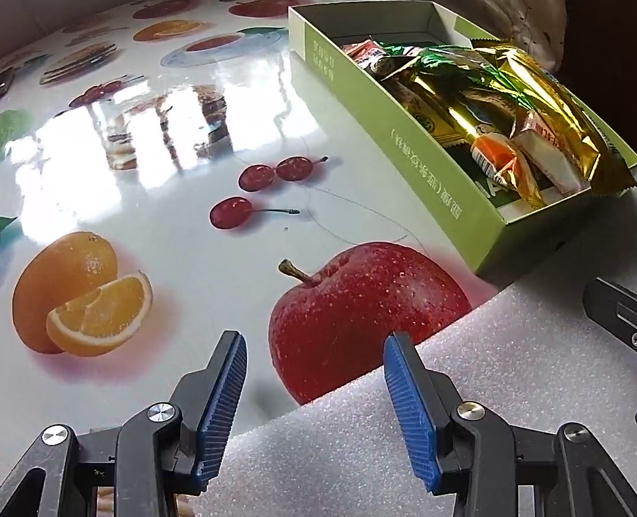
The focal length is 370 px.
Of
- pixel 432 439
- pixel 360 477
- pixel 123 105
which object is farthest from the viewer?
pixel 123 105

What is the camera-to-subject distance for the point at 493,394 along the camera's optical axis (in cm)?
11.8

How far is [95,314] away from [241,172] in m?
0.101

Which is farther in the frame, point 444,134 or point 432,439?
point 444,134

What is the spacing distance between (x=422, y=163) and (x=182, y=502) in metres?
0.169

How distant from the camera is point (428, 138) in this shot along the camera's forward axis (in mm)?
151

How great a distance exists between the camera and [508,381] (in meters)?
0.120

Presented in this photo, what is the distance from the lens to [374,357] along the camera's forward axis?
13.3 cm

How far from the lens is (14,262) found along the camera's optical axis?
0.149 m

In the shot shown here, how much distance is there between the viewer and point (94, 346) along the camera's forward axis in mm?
129

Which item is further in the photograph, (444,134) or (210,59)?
(210,59)

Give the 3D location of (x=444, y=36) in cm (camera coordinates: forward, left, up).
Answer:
(28.6, -11.9, 20.6)

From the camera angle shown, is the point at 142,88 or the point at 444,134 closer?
the point at 444,134

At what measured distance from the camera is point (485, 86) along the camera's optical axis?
18.2 centimetres

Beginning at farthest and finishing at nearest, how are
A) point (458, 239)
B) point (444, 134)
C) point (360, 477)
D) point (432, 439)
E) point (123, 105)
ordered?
point (123, 105)
point (444, 134)
point (458, 239)
point (360, 477)
point (432, 439)

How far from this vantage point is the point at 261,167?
18.8 centimetres

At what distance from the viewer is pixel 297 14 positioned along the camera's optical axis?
9.15 inches

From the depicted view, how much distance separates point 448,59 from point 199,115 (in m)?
0.157

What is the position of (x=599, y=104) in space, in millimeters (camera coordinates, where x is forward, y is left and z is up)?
(636, -674, 361)

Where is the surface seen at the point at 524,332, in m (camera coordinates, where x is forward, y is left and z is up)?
(0.131, -0.083, -0.031)

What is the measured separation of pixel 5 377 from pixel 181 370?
91 millimetres

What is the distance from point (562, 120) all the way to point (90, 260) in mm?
248

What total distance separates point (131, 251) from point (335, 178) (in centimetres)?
10.7
